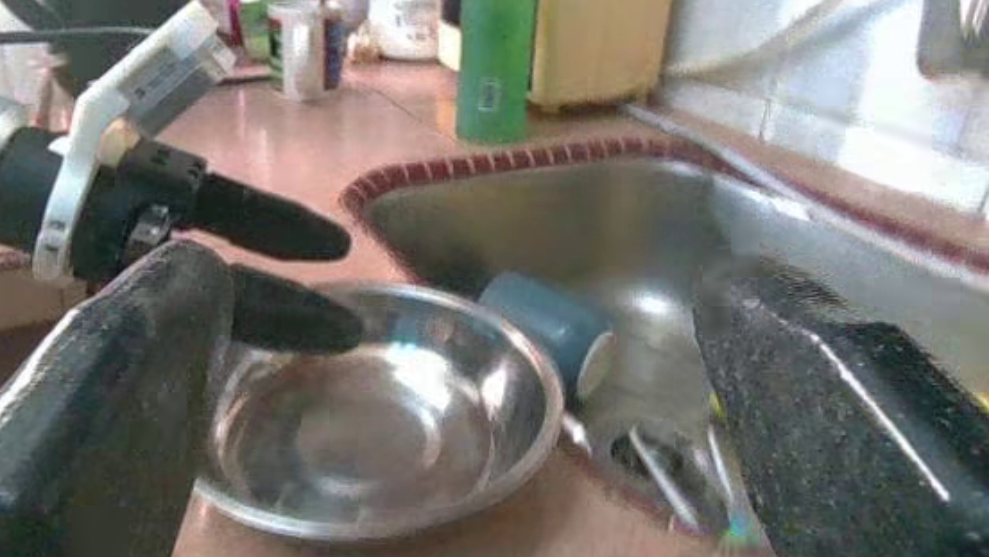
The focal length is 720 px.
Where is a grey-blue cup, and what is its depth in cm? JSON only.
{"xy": [561, 321], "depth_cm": 50.5}
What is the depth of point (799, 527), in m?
0.074
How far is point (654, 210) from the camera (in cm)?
61.1
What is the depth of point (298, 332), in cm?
27.7
